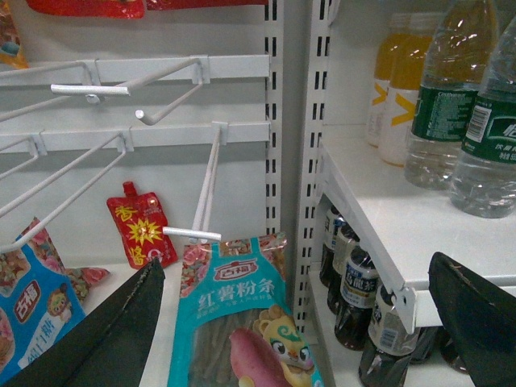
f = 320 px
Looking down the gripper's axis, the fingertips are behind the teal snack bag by 0.226 meters.
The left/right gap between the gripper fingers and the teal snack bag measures 0.040 meters to the left.
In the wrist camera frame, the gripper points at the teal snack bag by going down.
